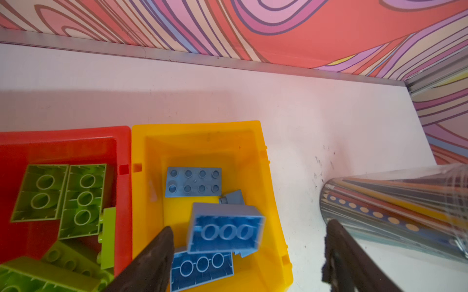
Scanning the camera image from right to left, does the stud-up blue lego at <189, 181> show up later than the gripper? yes
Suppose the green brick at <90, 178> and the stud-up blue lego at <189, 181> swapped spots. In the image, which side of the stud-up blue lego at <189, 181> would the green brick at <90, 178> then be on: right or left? right
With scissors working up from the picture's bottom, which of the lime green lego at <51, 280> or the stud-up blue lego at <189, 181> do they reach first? the lime green lego
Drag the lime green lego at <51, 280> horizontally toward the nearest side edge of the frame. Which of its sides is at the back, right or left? right
